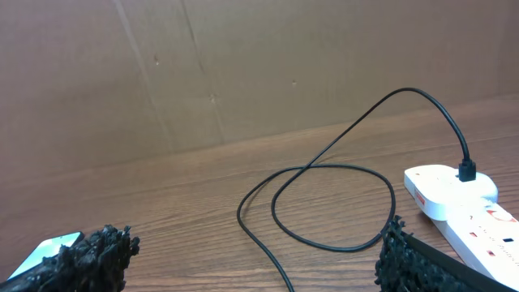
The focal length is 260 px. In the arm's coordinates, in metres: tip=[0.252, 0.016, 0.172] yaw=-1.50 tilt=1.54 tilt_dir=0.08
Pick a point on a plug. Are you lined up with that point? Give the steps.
Plug: pixel (467, 165)
Going straight down, the gripper lands: below the picture
Gap right in the picture ≈ 0.195 m
Gap up in the picture ≈ 0.162 m
Picture right, in the arm's axes = (cos(yaw), sin(yaw)) = (cos(-1.50), sin(-1.50)) = (0.071, -0.997)
Picture up, in the arm's axes = (-sin(yaw), cos(yaw)) = (0.997, 0.071)
Move = gap right * picture right + gap up * picture up = 0.195 * (0.071, -0.997) + 0.162 * (0.997, 0.071) = (0.175, -0.183) m
Goal = tip + move = (0.252, 0.016) + (0.175, -0.183) = (0.427, -0.167) m
Length of the move = sqrt(0.175^2 + (-0.183)^2) = 0.253 m
Lined up (within 0.02 m)? 0.253 >= 0.02, so no
